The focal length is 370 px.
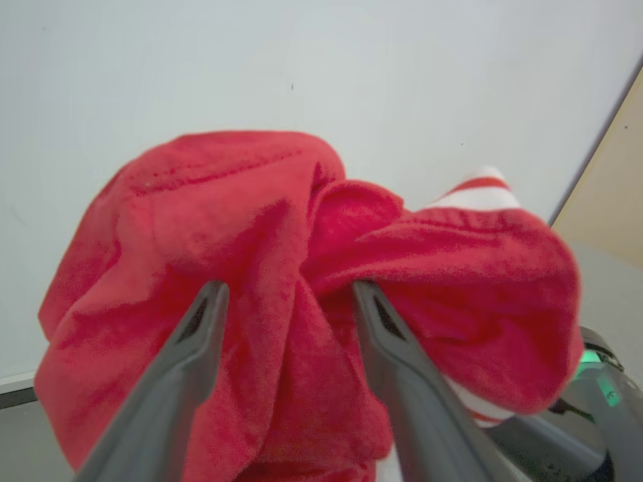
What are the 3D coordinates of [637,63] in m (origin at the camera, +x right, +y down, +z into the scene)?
(1.146, -0.645, 1.434)

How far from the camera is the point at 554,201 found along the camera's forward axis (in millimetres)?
1601

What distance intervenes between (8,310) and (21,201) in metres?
0.184

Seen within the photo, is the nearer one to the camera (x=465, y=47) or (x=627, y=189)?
(x=465, y=47)

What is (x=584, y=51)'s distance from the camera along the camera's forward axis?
3.810 ft

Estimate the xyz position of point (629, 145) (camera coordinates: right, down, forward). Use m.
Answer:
(1.087, -0.338, 1.395)

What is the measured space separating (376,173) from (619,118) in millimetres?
1116

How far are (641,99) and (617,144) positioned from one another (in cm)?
15.6

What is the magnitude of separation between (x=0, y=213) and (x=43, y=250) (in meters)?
0.079

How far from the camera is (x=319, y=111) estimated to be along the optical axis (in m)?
0.697

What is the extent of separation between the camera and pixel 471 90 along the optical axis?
0.935 metres

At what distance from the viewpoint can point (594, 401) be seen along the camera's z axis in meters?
0.148

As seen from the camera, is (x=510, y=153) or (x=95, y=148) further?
(x=510, y=153)

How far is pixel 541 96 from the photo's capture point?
3.720ft

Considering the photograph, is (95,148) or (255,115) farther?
(255,115)

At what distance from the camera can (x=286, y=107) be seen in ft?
2.138

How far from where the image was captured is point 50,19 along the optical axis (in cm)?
40.1

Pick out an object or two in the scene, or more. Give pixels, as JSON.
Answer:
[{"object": "red fabric", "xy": [281, 261]}]
